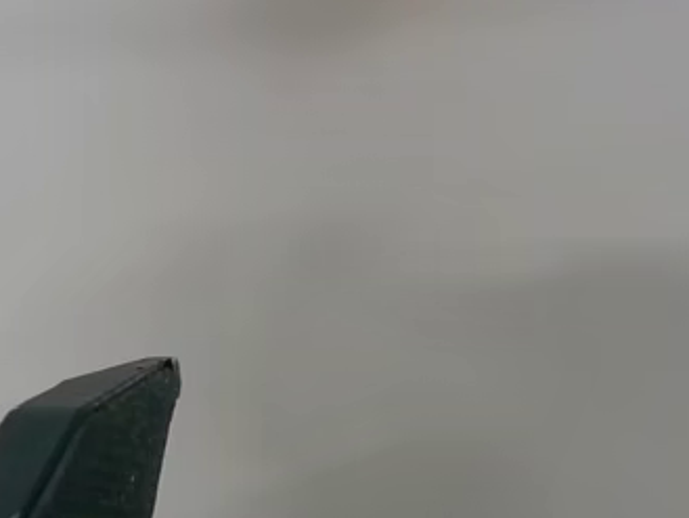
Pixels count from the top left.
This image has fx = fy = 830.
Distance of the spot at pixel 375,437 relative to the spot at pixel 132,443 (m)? 0.036 m.
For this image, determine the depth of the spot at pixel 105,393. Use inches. 3.2 in.
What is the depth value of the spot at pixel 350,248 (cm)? 13.9 cm.
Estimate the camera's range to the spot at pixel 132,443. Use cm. 8.5 cm.
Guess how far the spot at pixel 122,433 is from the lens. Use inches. 3.2 in.
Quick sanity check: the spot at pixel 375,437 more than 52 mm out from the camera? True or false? True.
